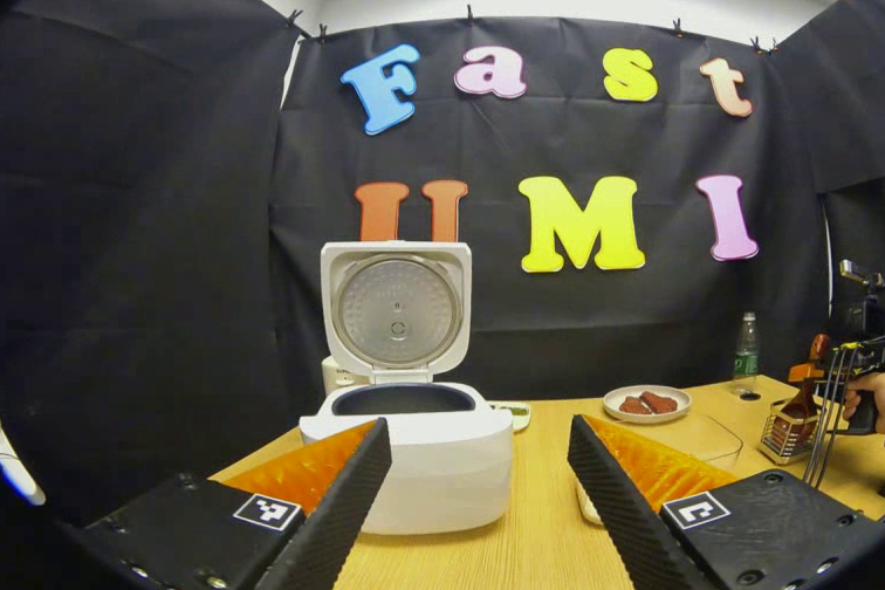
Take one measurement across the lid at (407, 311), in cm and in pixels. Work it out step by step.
Real size ≈ 22.6 cm
Edge pixels: (323, 311), (470, 311)
Size in the image = 470 − 323 = 147 px
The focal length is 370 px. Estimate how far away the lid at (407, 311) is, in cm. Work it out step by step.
Depth = focal length × real size ÷ size in the image = 370 × 22.6 ÷ 147 = 56.9 cm
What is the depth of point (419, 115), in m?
1.006
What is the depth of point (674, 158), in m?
0.942
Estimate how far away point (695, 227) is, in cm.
90.9
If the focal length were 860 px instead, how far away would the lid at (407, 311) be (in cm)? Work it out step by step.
Depth = focal length × real size ÷ size in the image = 860 × 22.6 ÷ 147 = 132.2 cm
